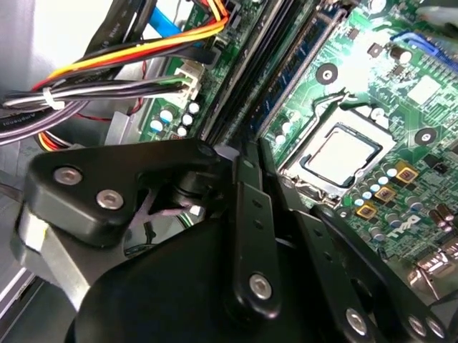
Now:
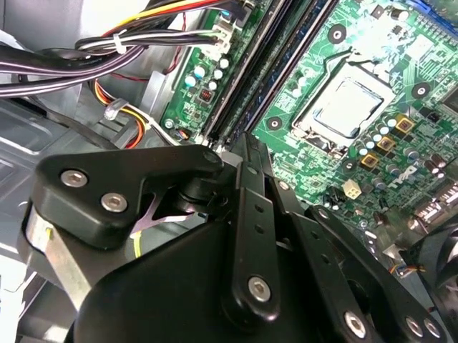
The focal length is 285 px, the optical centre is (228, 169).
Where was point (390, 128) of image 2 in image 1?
[390, 177]
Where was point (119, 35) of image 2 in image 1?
[52, 89]
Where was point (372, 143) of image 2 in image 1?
[369, 194]
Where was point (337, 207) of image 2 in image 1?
hidden
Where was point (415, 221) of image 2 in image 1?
[418, 272]
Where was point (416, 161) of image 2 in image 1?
[419, 212]
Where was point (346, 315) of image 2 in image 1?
on the gripper
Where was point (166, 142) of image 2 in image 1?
hidden
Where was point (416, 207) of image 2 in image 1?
[419, 258]
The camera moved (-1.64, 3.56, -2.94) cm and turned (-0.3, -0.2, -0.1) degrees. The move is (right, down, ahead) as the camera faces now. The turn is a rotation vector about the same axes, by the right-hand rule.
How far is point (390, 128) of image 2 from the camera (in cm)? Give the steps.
In image 1: (390, 177)
Lens distortion: small
With the camera's turn undone = (390, 177) rotated by (0.3, 0.2, 0.1) degrees = (391, 176)
Disparity in y = 176 - 128 = 48 px
Pixels from centre = 176 - 169 = 7 px
Depth = (focal length * move down - pixels from centre * move ahead) / disparity = (285 * 3.56 - 7 * (-2.94)) / 48 = (1014.6 - (-20.58)) / 48 = 1035.18 / 48 = 21.6 cm
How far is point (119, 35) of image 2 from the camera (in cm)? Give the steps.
In image 1: (52, 89)
Lens distortion: small
With the camera's turn undone = (52, 89) rotated by (0.3, 0.2, 0.1) degrees = (53, 87)
Disparity in x = 53 - 119 = -66 px
Pixels from centre = 53 - 228 = -175 px
Depth = (focal length * move right - pixels from centre * move ahead) / disparity = (285 * (-1.64) - (-175) * (-2.94)) / (-66) = (-467.4 - 514.5) / (-66) = -981.9 / (-66) = 14.9 cm
